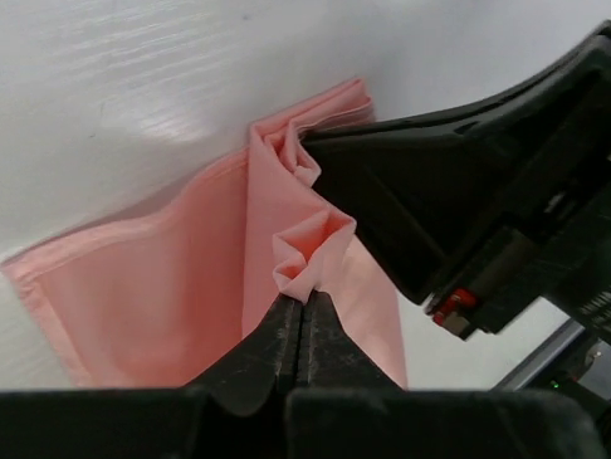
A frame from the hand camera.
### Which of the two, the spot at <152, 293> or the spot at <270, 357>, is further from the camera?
The spot at <152, 293>

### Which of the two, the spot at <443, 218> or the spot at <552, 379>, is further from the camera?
The spot at <552, 379>

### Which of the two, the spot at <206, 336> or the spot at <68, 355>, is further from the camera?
The spot at <206, 336>

